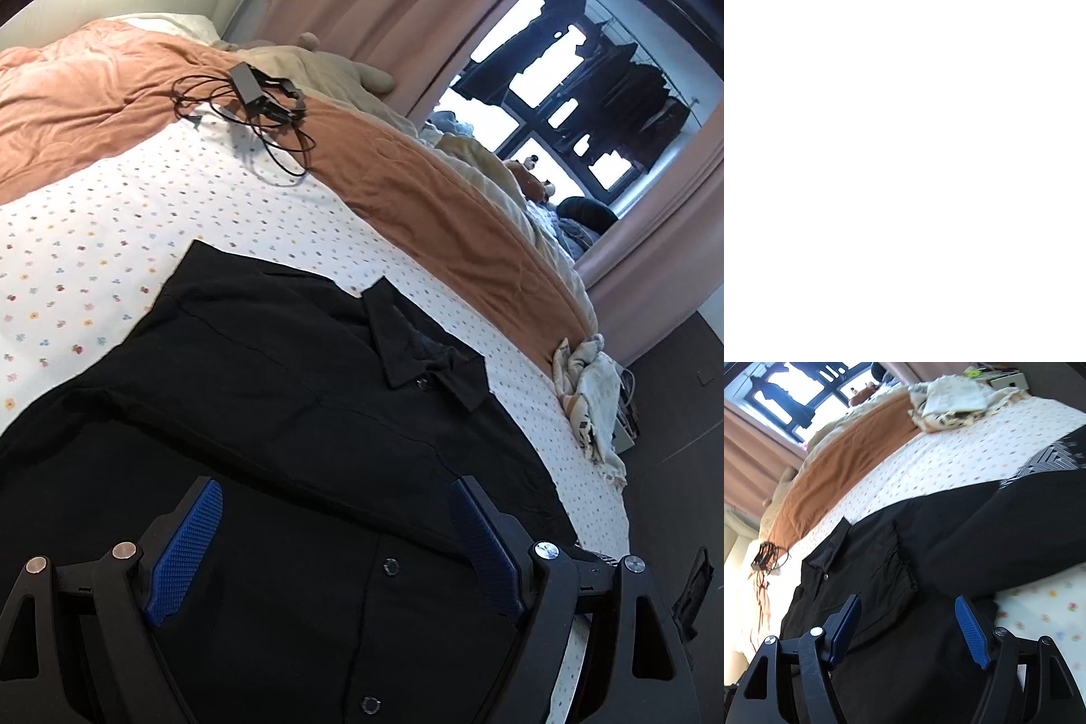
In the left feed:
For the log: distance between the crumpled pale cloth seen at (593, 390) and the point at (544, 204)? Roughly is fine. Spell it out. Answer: one hundred seventy centimetres
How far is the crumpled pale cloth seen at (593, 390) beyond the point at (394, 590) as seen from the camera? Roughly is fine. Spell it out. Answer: forty-eight centimetres
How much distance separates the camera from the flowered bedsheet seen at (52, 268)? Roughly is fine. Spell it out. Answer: nineteen centimetres
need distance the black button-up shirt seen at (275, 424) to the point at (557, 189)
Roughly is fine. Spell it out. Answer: two hundred fifty-three centimetres
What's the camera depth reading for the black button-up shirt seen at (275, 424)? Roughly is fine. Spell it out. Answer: twenty-two centimetres
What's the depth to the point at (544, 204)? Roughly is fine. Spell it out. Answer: one hundred eighty-three centimetres
